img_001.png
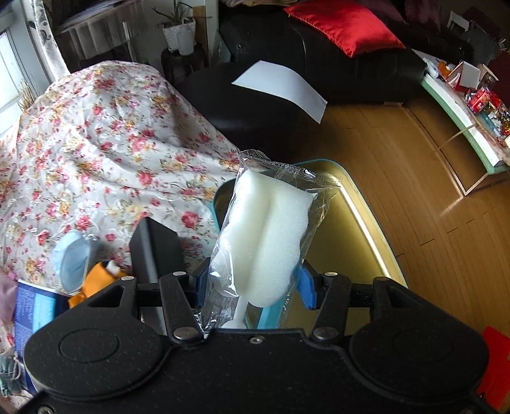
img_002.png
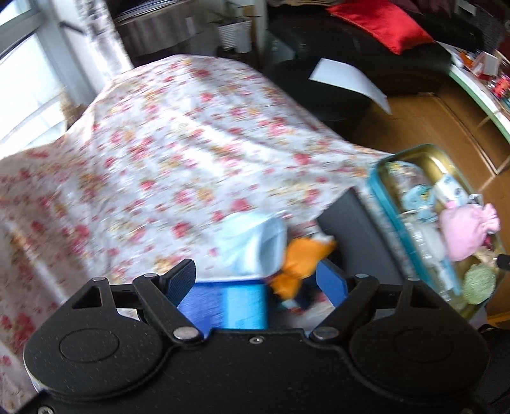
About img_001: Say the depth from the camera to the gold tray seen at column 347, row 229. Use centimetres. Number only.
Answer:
31.1
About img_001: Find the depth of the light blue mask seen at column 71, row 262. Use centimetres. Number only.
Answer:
20.6
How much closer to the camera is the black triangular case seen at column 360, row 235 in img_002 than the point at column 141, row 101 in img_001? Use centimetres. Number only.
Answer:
15.7
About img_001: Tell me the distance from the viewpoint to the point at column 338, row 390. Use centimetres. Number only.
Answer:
3.8
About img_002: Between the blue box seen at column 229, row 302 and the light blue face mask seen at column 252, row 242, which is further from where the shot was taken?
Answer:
light blue face mask
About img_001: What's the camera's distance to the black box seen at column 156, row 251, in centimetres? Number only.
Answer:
20.7
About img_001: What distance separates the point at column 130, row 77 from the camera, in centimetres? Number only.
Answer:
43.7
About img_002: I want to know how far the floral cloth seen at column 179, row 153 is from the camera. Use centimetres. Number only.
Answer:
36.4
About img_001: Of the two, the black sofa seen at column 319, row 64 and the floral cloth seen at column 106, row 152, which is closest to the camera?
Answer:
floral cloth
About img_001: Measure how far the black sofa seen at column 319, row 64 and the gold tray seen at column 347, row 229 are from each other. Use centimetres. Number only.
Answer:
68.4
